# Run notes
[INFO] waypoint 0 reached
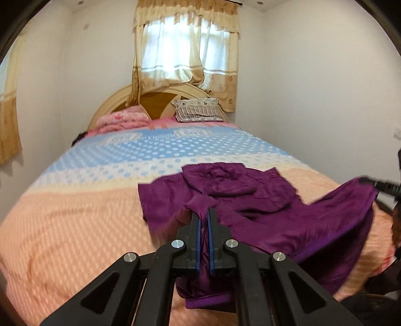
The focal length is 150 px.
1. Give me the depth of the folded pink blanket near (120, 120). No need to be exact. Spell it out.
One hundred twenty-nine centimetres.
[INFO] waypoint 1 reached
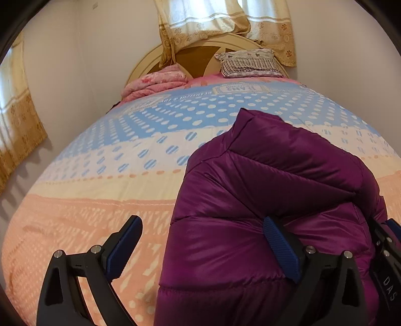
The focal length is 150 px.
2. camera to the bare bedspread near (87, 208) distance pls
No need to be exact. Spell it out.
Twenty-three centimetres.
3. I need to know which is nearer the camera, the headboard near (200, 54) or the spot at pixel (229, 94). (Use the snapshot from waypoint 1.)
The spot at pixel (229, 94).
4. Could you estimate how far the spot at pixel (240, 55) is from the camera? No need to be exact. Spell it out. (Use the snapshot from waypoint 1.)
One hundred nine centimetres.
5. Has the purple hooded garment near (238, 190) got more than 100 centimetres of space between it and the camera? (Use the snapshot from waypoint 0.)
No.
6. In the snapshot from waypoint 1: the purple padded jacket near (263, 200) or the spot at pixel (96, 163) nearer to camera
The purple padded jacket near (263, 200).
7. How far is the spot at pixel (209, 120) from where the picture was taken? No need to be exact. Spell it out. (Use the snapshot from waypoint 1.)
Forty-one centimetres.
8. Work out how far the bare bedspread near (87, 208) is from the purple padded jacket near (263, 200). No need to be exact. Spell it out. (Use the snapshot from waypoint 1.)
Twenty-nine centimetres.
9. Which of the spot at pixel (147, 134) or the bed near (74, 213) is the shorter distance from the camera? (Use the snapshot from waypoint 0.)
The bed near (74, 213).
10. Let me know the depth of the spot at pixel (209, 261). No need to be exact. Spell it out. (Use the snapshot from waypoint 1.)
Eight centimetres.
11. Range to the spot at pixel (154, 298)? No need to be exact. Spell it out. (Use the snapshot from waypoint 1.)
Eleven centimetres.
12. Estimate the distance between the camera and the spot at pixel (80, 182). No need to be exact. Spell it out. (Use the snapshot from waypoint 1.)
Thirty centimetres.
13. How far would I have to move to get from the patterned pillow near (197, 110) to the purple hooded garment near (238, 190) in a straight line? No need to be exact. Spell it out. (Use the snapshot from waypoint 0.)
One hundred fifty centimetres.
